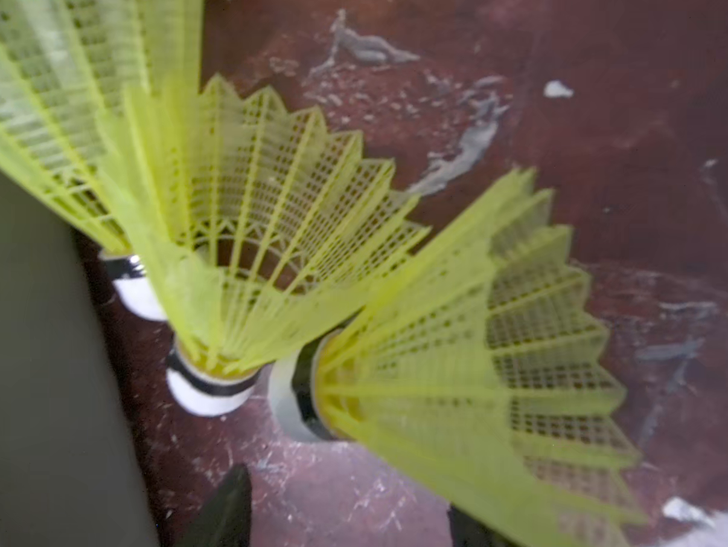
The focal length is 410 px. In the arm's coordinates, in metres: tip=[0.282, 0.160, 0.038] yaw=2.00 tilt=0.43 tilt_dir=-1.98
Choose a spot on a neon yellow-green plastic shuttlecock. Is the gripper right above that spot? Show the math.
Neon yellow-green plastic shuttlecock: at (26, 97)
Spot straight below the gripper: (378, 422)
Error right in the image ≈ -0.062 m
Error up in the image ≈ 0.080 m
Image right, in the arm's axes = (cos(yaw), sin(yaw)) = (cos(2.00), sin(2.00)) = (-0.416, 0.909)
Image up, in the arm's axes = (-sin(yaw), cos(yaw)) = (-0.909, -0.416)
Move = error right × image right + error up × image up = -0.062 × (-0.416, 0.909) + 0.080 × (-0.909, -0.416) = (-0.047, -0.090) m
Goal = tip + move = (0.282, 0.160) + (-0.047, -0.090) = (0.235, 0.070) m
Length of the move = √((-0.047)² + (-0.090)²) = 0.102 m
Lined up (within 0.02 m)? 0.102 ≥ 0.02, so no
